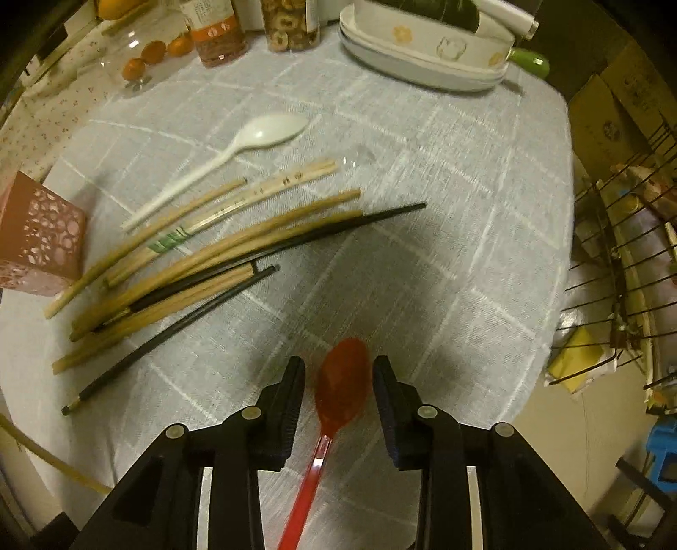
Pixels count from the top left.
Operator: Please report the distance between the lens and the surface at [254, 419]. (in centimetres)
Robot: 7.4
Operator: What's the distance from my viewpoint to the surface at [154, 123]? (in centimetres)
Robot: 16.0
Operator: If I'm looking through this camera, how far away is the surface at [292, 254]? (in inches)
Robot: 5.6
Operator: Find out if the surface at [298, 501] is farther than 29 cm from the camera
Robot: no
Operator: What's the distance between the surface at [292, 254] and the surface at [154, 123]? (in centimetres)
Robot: 20.9
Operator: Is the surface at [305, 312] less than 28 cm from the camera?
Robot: yes
